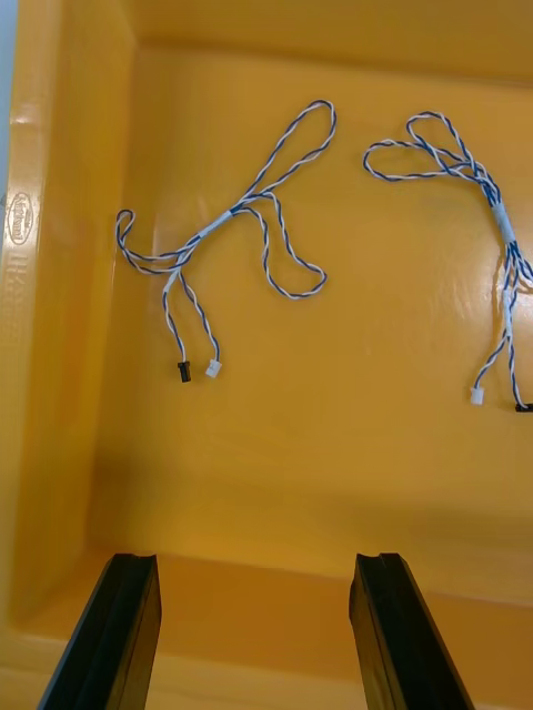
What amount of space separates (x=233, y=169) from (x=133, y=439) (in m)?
0.151

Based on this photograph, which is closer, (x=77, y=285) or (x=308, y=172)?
(x=77, y=285)

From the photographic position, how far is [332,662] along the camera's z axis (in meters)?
0.183

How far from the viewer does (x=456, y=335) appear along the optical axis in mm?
223

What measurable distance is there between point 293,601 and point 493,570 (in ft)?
0.363

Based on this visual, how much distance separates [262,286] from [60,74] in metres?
0.123

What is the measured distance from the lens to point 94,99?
192 mm

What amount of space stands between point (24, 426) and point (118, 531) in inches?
3.85

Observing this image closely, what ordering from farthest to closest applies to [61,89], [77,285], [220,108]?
[220,108] > [77,285] > [61,89]

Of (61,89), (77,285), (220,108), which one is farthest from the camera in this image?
(220,108)

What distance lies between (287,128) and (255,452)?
16.7cm

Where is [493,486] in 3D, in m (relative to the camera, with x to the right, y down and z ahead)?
(0.125, 0.070, 0.229)

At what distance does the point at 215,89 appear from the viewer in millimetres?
219

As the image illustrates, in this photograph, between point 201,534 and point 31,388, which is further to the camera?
point 201,534

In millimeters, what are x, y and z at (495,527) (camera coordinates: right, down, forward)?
(127, 92, 231)

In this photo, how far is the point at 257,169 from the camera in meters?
0.222

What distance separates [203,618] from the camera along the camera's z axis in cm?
19.9

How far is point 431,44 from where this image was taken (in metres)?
0.202

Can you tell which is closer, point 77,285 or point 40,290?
point 40,290

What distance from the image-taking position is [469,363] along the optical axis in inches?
8.83

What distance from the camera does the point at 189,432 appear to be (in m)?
0.234

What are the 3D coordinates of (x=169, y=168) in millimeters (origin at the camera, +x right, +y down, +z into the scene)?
(-45, -95, 223)

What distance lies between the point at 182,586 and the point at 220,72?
0.260m
